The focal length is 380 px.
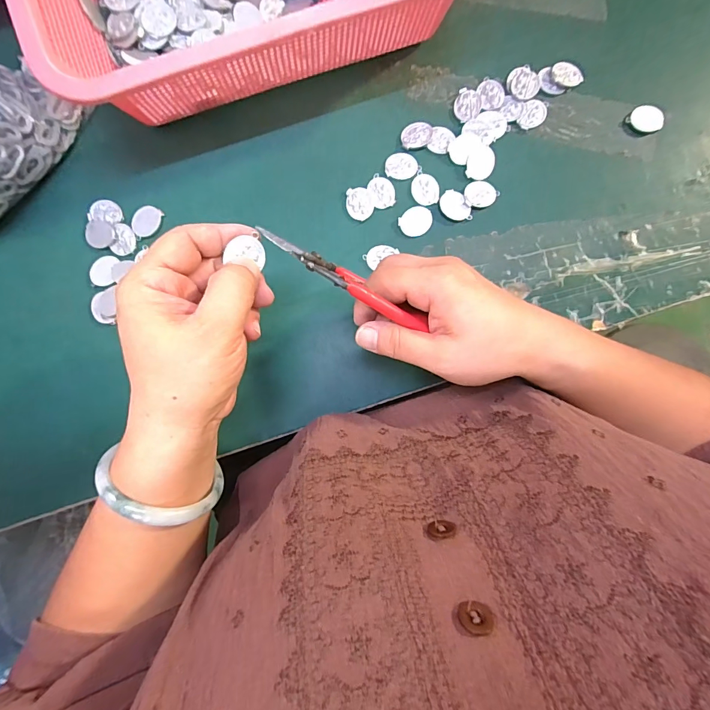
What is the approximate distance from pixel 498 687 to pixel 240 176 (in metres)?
0.342

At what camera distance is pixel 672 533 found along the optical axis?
14.2 cm

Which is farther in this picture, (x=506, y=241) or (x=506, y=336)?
(x=506, y=241)

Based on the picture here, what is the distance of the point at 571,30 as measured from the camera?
307 millimetres

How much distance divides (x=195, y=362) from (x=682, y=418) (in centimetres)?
28.6

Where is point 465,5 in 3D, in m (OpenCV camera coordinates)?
(0.090, -0.286, 0.312)

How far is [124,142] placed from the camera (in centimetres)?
31.0

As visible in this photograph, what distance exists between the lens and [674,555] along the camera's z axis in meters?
0.138

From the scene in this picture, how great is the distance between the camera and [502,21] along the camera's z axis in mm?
310

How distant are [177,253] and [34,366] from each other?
0.632ft

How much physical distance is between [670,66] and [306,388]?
391 millimetres

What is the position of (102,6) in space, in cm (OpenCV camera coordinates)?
(-18.8, -25.9, 28.5)

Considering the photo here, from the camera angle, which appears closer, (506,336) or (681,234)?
(506,336)

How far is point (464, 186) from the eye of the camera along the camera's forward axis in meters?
0.299

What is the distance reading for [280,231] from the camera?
11.92 inches

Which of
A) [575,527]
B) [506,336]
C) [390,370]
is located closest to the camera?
[575,527]

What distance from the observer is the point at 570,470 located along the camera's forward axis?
171 mm

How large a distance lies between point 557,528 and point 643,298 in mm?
231

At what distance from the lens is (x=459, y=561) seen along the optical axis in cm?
15.8

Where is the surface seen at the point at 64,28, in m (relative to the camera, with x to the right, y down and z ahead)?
(-0.190, -0.214, 0.250)

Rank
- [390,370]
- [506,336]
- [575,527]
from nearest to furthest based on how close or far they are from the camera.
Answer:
[575,527]
[506,336]
[390,370]

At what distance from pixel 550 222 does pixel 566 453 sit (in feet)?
0.656
